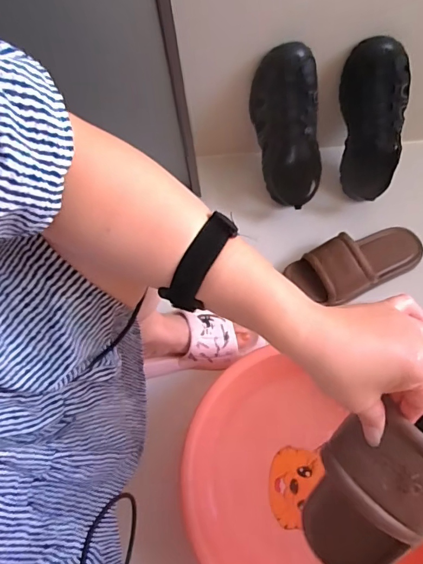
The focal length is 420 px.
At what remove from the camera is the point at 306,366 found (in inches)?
11.72

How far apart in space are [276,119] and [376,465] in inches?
24.08

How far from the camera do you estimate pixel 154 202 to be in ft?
0.92

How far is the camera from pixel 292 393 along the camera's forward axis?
0.70 m

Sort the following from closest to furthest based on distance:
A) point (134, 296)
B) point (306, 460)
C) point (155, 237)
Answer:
point (155, 237)
point (134, 296)
point (306, 460)

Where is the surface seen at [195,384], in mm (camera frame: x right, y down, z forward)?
(-29, 188, 774)

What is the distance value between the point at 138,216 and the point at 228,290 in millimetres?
77

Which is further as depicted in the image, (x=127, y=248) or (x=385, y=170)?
(x=385, y=170)

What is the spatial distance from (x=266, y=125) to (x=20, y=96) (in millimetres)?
602

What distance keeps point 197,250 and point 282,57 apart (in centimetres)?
56.8

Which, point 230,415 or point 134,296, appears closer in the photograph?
point 134,296

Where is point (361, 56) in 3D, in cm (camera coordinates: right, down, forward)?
(25.4, -38.1, 71.5)

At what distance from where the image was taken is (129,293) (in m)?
0.39

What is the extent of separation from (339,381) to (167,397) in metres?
0.52

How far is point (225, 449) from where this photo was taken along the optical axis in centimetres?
69.3

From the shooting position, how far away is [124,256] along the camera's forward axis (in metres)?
0.29

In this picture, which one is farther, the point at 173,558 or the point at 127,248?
the point at 173,558

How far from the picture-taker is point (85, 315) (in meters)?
0.38

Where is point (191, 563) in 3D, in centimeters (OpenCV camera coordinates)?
(-3.2, 45.0, 67.7)

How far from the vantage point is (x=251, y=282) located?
28.6 cm

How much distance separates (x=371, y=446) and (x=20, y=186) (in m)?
0.32

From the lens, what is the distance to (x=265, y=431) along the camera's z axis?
0.70m

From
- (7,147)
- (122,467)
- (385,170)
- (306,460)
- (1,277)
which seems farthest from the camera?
(385,170)
